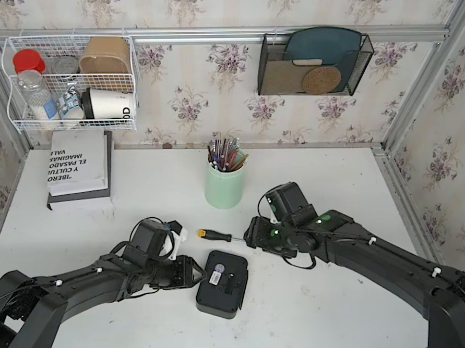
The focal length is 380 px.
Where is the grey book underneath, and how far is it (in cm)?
(86, 195), 105.9 cm
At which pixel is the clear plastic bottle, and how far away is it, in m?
(34, 90), 0.874 m
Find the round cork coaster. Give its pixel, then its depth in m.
(321, 80), 0.992 m
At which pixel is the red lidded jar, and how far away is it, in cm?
(24, 59), 93.9 cm
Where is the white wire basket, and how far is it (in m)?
(70, 83), 0.953 m
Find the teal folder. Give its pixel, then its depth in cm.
(336, 47), 96.0 cm
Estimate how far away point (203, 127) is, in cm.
122.6
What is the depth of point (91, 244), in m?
0.737
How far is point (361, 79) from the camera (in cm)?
98.6
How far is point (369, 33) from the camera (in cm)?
96.0
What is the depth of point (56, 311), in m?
0.456
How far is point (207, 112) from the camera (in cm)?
117.6
